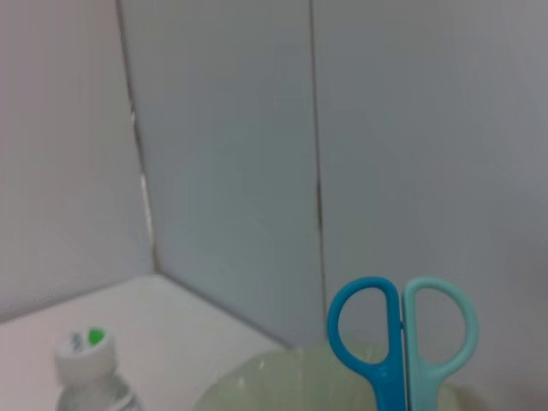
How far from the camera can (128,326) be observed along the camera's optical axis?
66.9cm

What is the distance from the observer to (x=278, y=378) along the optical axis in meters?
0.48

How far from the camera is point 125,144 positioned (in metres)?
0.78

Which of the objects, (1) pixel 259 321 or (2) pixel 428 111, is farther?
(1) pixel 259 321

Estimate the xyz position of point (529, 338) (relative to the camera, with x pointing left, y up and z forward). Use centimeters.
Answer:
(-17.3, -9.2, 36.3)

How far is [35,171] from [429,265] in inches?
21.67

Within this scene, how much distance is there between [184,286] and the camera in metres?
0.78

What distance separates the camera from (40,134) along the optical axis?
0.71m

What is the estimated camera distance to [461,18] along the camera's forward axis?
1.135ft

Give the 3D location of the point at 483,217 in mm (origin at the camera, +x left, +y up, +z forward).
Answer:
(-143, -8, 368)

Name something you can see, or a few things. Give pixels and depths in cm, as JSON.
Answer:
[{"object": "bottle cap", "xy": [85, 348], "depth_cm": 27.7}, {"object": "plate", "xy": [274, 384], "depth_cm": 47.4}]

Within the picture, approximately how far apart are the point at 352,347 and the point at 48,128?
0.50 meters

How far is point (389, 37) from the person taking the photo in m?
0.39

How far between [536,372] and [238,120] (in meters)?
0.37

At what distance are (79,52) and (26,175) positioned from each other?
181 mm

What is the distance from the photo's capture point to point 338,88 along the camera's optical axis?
445 mm

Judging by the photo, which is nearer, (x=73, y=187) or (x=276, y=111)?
(x=276, y=111)
